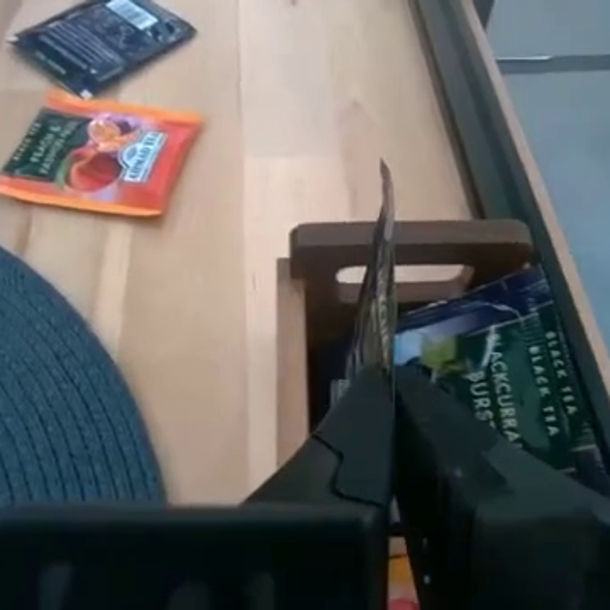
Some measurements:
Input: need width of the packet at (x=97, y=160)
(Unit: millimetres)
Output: I'd say 76 millimetres.
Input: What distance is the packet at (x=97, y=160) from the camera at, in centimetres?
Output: 24.5 centimetres.
